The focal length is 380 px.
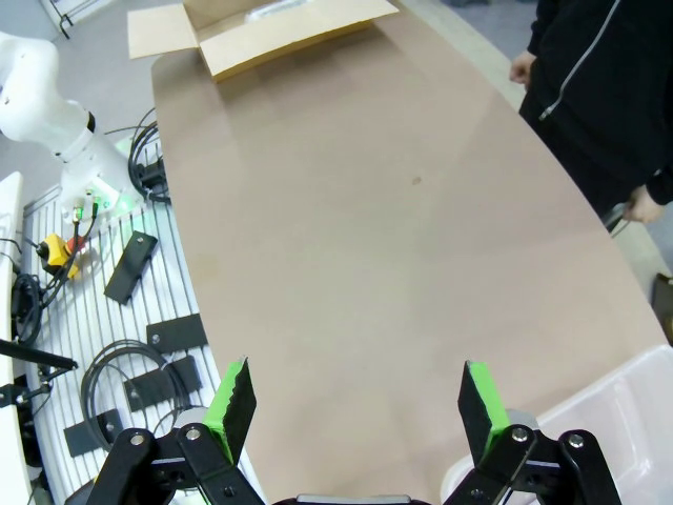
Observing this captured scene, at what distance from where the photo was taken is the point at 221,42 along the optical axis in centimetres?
56.8

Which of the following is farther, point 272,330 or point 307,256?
point 307,256

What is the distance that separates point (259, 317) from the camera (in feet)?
1.59

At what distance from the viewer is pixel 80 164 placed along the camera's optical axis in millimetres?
626

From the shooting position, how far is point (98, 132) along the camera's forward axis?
0.64 meters

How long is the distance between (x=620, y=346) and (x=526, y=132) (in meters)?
0.38

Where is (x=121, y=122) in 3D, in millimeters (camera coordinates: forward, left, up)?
(1927, 1287, 828)

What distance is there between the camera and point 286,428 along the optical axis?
0.43 m

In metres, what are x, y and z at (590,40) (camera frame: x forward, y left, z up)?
(0.441, -0.408, 0.355)

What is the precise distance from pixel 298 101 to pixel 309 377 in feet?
1.50

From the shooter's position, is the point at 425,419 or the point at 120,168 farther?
the point at 120,168

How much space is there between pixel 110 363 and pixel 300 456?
0.43 m

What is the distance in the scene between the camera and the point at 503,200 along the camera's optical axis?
1.705ft

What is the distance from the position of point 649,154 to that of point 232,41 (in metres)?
0.74

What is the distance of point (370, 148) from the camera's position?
0.57 metres

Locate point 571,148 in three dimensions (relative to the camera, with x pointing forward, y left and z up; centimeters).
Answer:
(59.2, -43.4, 20.8)

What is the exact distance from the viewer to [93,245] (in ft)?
2.36

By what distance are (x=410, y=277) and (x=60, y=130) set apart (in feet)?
2.13

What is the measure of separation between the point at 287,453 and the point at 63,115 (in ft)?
2.18

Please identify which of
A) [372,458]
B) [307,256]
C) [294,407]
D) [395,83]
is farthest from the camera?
[395,83]

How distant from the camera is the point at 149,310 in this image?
65.4 cm

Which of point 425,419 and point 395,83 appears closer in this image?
point 425,419

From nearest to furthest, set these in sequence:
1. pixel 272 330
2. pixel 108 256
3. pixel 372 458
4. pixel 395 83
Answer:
pixel 372 458
pixel 272 330
pixel 395 83
pixel 108 256
